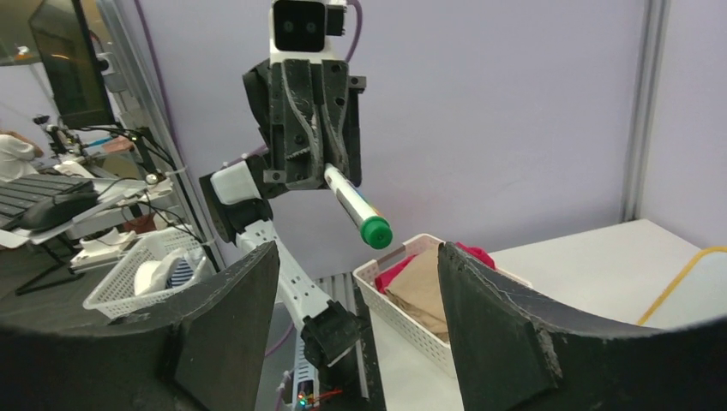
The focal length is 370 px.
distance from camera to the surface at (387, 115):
0.78 metres
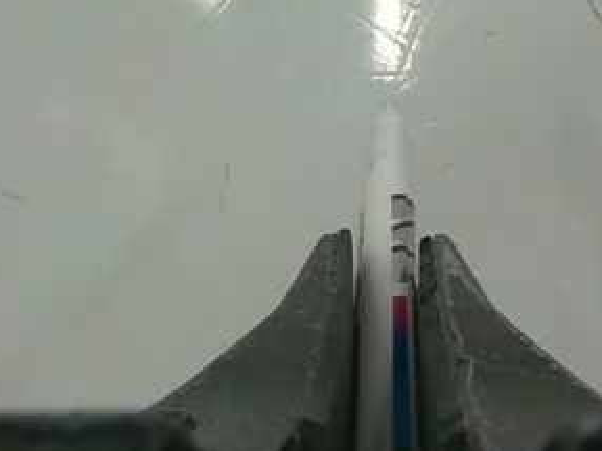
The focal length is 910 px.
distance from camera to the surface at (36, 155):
0.37 metres
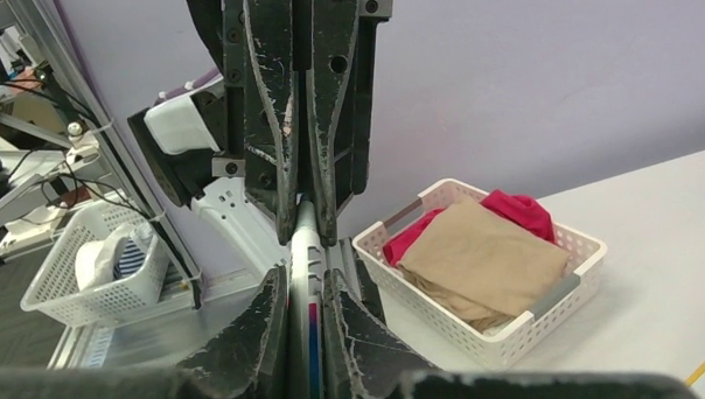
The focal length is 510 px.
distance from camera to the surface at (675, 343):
0.60 metres
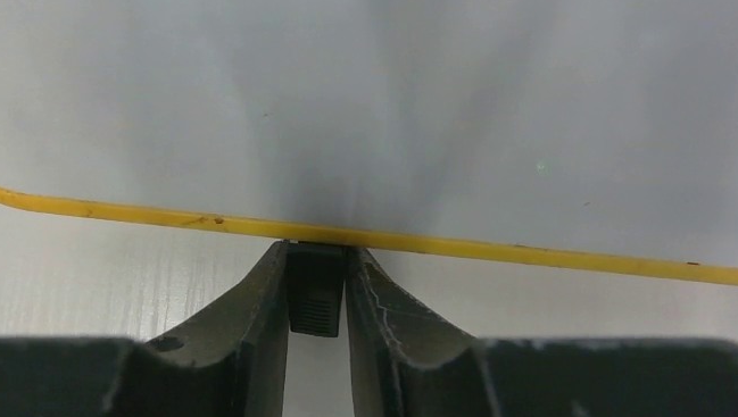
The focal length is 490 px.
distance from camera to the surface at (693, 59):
0.09 metres
